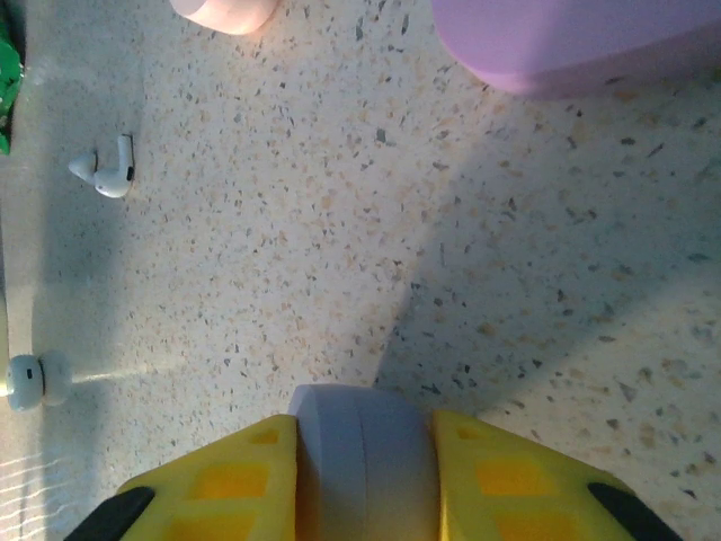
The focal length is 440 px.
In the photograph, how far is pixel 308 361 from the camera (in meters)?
0.14

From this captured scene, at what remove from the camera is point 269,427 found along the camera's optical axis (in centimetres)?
8.3

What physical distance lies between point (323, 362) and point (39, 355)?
1.213ft

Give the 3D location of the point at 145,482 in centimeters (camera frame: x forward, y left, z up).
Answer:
(6.4, 3.2, -3.1)

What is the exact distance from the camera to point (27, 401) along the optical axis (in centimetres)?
36.9

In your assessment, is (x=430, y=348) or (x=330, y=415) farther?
(x=430, y=348)

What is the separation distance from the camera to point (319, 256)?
5.44 inches

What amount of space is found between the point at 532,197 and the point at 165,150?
0.575 ft

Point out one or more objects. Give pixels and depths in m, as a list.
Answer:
- lavender charging case (362, 463): 0.076 m

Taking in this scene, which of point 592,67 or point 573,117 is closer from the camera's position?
point 592,67

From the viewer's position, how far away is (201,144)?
183 mm

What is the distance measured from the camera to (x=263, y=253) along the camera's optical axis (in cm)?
15.8

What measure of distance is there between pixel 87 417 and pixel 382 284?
0.935 ft

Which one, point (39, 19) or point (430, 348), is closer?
point (430, 348)

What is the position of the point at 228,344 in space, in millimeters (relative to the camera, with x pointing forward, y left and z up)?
(176, 54, -28)

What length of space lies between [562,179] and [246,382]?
0.432ft

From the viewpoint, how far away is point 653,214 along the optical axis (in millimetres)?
79

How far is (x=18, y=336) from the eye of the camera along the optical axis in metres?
0.44
